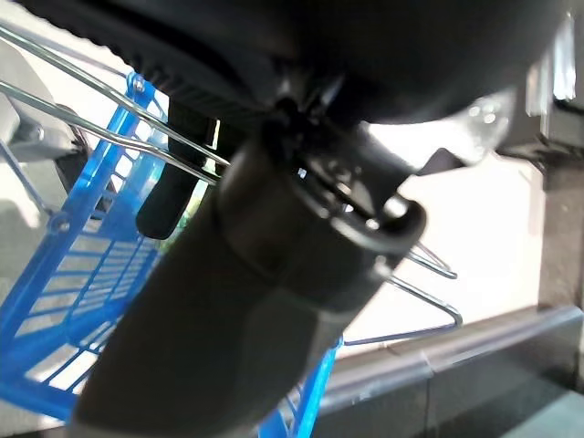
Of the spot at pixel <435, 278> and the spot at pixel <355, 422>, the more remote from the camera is the spot at pixel <435, 278>.
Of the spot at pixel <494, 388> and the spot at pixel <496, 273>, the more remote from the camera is the spot at pixel <496, 273>.
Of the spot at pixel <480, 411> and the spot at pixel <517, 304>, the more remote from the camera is the spot at pixel <517, 304>.
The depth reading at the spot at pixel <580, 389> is 102.0 cm.
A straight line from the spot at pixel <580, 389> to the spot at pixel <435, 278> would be 85.5 cm long.
